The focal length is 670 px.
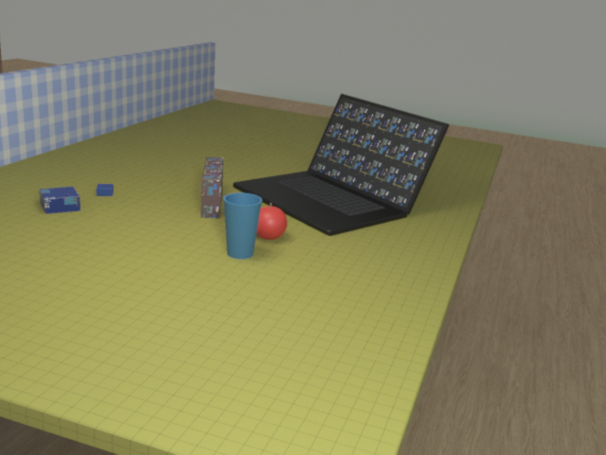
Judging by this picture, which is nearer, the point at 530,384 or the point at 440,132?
the point at 440,132

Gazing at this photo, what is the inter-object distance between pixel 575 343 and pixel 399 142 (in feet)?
4.01

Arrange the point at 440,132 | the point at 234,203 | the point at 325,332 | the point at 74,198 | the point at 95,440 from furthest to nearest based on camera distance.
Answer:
the point at 440,132 > the point at 74,198 > the point at 234,203 > the point at 325,332 > the point at 95,440

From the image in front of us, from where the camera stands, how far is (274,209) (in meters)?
1.30

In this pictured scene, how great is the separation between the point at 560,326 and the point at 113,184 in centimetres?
172.6

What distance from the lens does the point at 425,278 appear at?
3.987 feet

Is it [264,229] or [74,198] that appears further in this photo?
[74,198]

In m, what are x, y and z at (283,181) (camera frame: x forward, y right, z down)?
(1.651, -0.048, -0.113)

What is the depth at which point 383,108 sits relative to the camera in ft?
5.35

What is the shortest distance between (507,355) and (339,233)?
1122mm

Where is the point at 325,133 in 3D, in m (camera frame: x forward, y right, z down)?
(1.746, 0.058, -0.246)

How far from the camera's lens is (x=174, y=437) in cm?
76.3

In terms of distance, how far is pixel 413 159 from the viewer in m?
1.53

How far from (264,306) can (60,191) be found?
1.911 feet

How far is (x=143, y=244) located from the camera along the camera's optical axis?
4.136 ft

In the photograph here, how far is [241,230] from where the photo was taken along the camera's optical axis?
1.20 meters

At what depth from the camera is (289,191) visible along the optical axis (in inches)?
62.15
